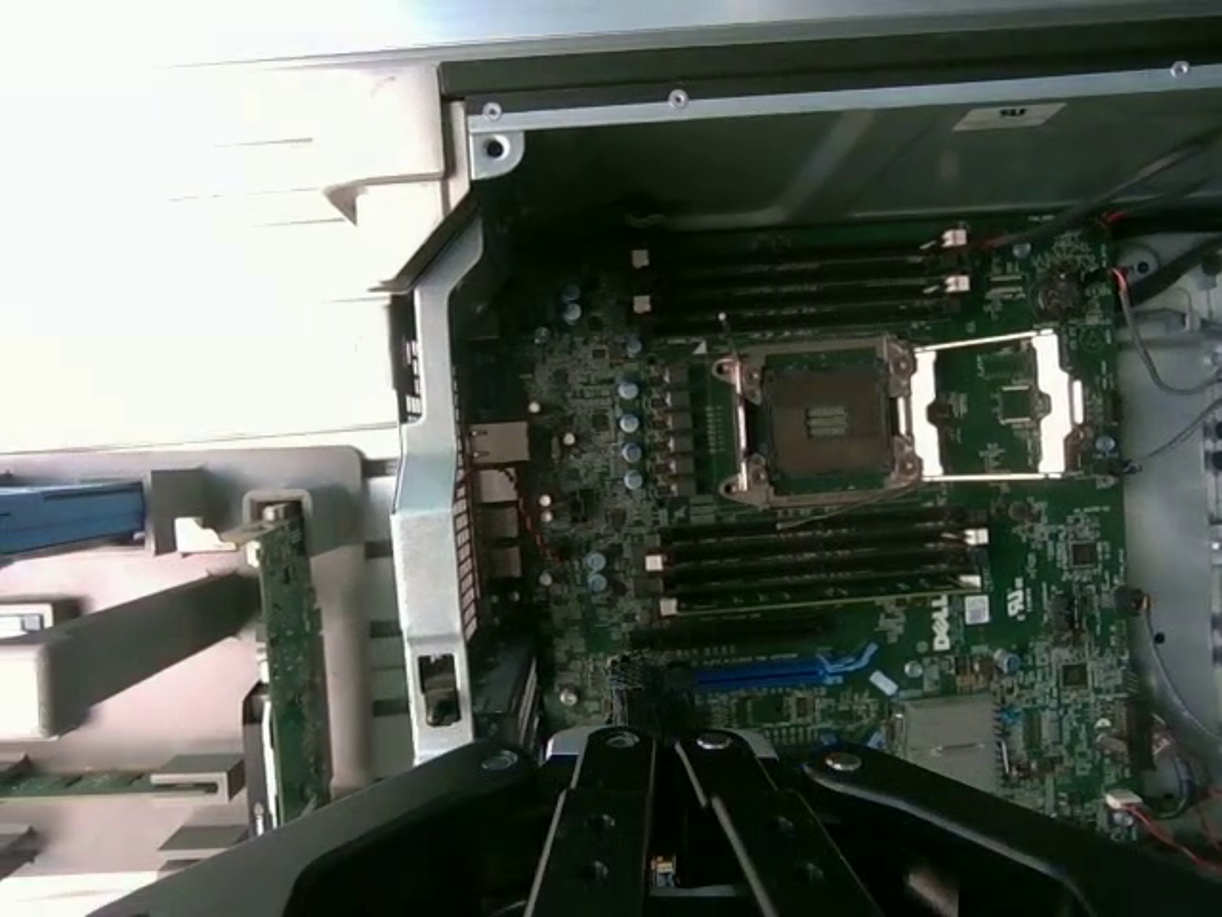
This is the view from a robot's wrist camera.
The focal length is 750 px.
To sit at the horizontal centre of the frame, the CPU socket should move left.
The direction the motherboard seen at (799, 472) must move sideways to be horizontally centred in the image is left.
